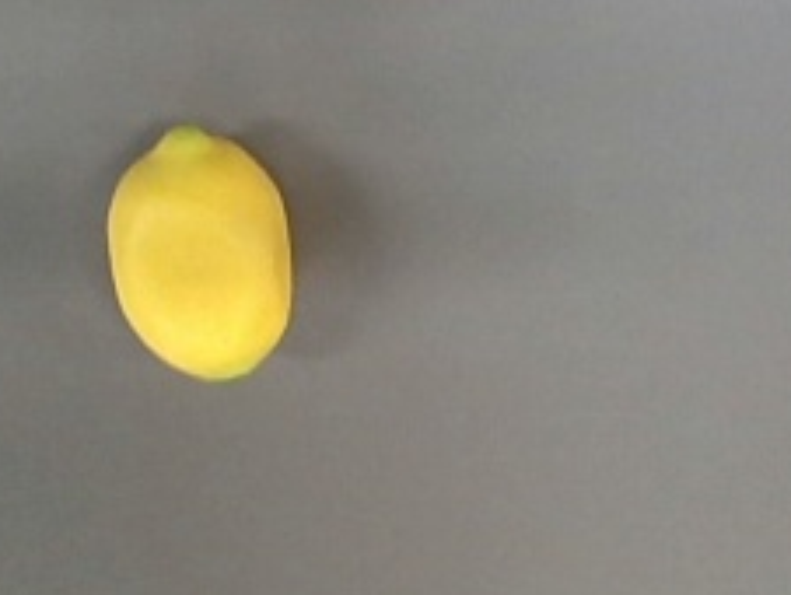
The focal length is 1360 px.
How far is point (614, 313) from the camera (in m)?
0.522
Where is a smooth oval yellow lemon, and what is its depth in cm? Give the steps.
Position in the image: (201, 225)
Opposite edges: (190, 126), (207, 378)
Apparent size = sqrt((207 - 190)^2 + (378 - 126)^2) = 253 px
Actual size: about 8.9 cm
Depth = focal length * actual size / apparent size = 1360 * 8.9 / 253 = 47.8 cm
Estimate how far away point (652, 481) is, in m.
0.539
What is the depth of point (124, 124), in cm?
50.2
